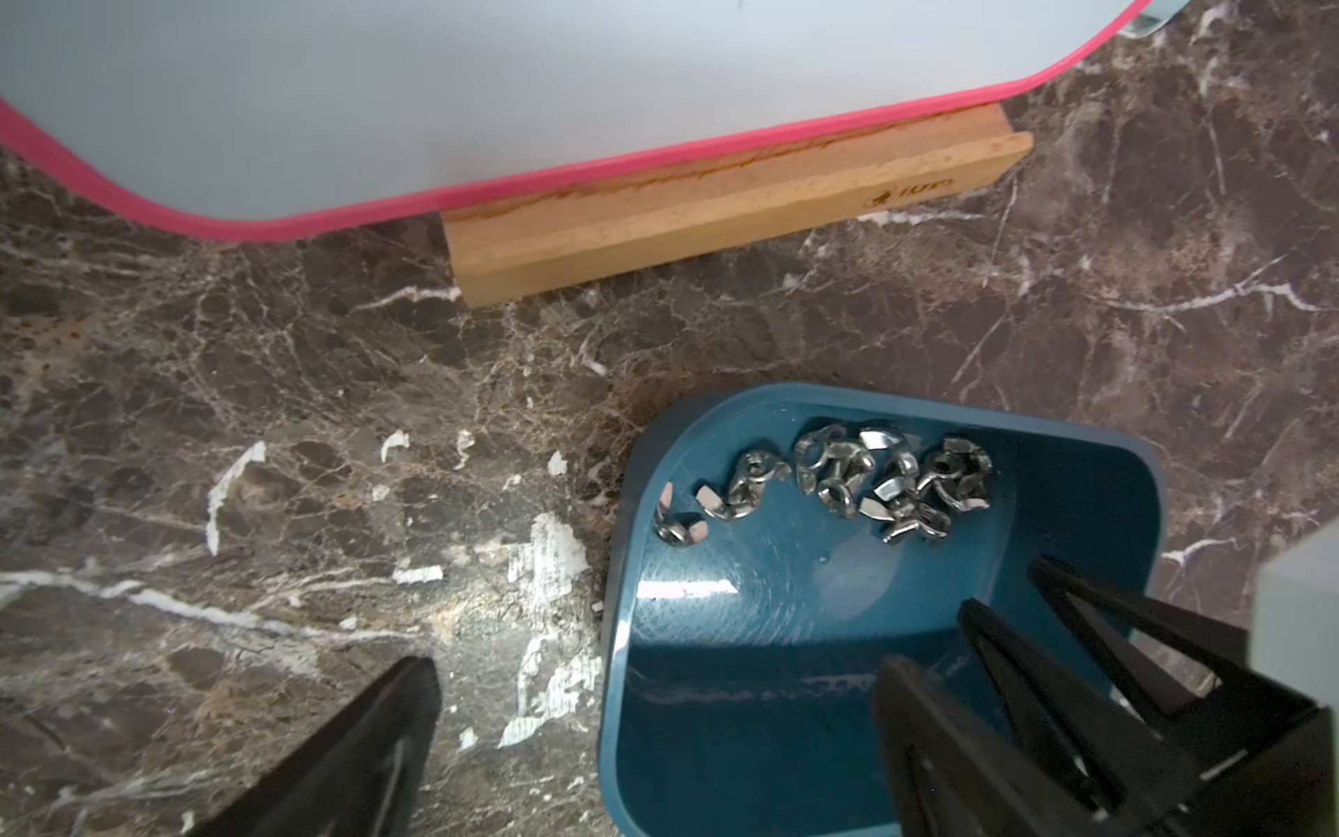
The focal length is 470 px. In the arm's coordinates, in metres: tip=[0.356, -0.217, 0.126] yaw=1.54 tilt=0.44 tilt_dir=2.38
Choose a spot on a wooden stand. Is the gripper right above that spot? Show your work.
Wooden stand: pixel (527, 245)
Going straight down, the gripper lands at: (576, 507)
Error right in the image ≈ -0.019 m
Error up in the image ≈ 0.087 m
Image right, in the arm's axes = (cos(yaw), sin(yaw)) = (cos(1.54), sin(1.54)) = (0.031, 1.000)
Image up, in the arm's axes = (-sin(yaw), cos(yaw)) = (-1.000, 0.031)
Move = error right × image right + error up × image up = -0.019 × (0.031, 1.000) + 0.087 × (-1.000, 0.031) = (-0.088, -0.016) m
Goal = tip + move = (0.356, -0.217) + (-0.088, -0.016) = (0.268, -0.233) m
Distance to move = √((-0.088)² + (-0.016)²) = 0.089 m
Lined up (within 0.02 m)? 0.089 ≥ 0.02, so no
